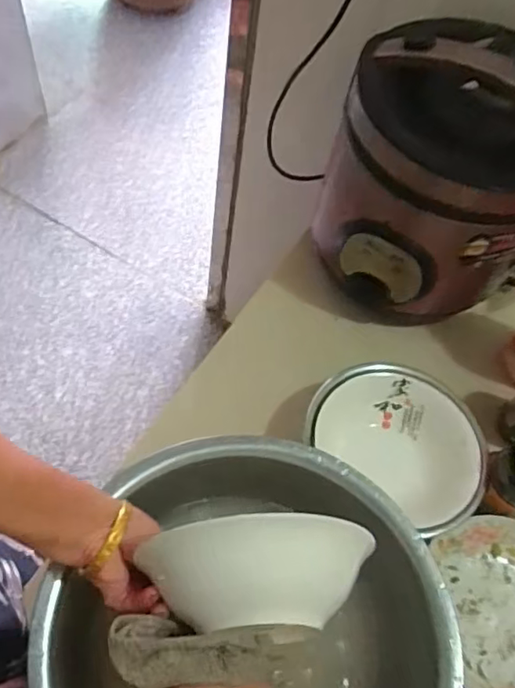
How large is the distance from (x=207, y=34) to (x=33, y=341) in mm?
1195

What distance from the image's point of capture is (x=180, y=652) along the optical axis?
0.356 meters

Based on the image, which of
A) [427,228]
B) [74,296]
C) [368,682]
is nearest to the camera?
[368,682]

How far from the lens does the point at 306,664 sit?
1.613ft

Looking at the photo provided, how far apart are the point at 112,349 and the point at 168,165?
599 millimetres

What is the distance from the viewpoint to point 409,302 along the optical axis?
2.255 feet

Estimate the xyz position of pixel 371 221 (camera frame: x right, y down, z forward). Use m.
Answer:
(0.120, -0.126, 0.628)

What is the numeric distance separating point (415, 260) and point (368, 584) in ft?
1.121

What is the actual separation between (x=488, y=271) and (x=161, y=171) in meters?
1.169

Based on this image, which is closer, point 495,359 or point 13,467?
point 13,467

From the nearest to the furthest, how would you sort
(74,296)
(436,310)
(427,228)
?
(427,228) < (436,310) < (74,296)

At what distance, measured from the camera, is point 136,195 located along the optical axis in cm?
156.3

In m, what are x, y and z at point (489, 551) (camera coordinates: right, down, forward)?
(0.236, 0.214, 0.570)

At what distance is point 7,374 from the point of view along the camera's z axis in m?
1.225

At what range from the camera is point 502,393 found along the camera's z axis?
68.5cm

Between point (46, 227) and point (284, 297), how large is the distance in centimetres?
95.8

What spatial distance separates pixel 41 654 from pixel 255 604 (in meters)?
0.199

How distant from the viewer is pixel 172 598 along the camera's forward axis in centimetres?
36.5

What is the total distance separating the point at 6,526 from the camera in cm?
35.2

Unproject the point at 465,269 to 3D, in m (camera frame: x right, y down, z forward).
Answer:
(0.221, -0.076, 0.634)

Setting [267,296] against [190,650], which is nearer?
[190,650]

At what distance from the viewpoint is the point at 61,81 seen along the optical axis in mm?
1658

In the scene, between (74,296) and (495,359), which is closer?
(495,359)
